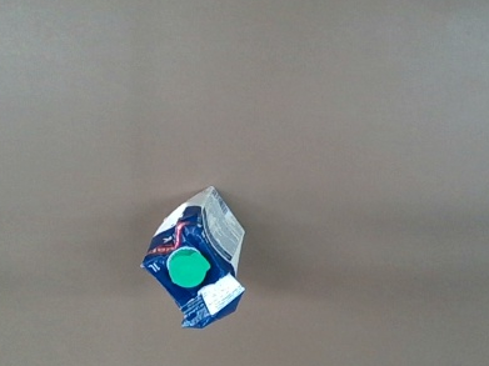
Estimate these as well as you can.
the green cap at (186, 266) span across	3.3 cm.
